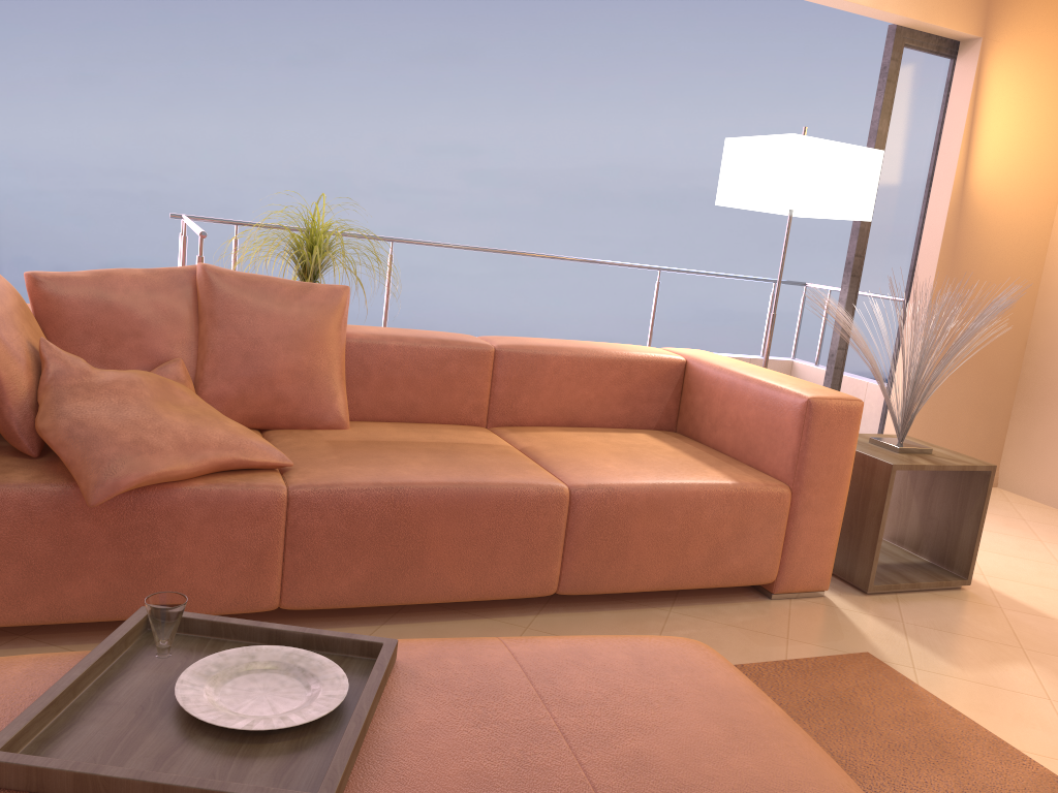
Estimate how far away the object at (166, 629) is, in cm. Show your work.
Endpoints: (179, 592), (159, 657)
Physical size ~ 10.3 cm
Size in pixels = sqrt((179 - 159)**2 + (657 - 592)**2) = 68 px
Focal length ~ 920 px
Depth = focal length * physical size / size in pixels = 920 * 10.3 / 68 = 139.4 cm
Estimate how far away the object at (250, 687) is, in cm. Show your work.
Endpoints: (174, 687), (349, 687)
Physical size ~ 25.1 cm
Size in pixels = 349 - 174 = 175 px
Depth = focal length * physical size / size in pixels = 920 * 25.1 / 175 = 132.0 cm
